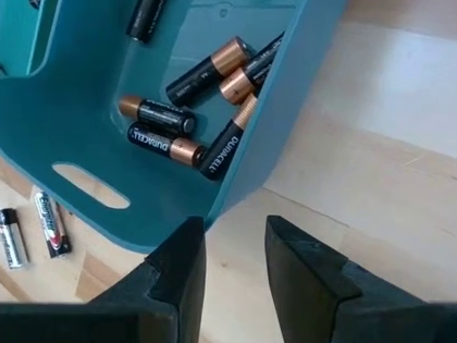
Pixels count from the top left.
Input: How far must I push the gripper forward so the fingertips line up with the darker teal bin at (x=56, y=124) (mm)?
Output: 90 mm along the approach axis.
Input: Q: how far are the fingertips from the dark duracell battery at (x=227, y=60) (mm)?
Output: roughly 102 mm
Input: If I want the fingers aimed exactly at the darker teal bin at (x=56, y=124), how do I shift them without going forward (mm)?
Output: Move 86 mm to the left and 14 mm up to align with the darker teal bin at (x=56, y=124).
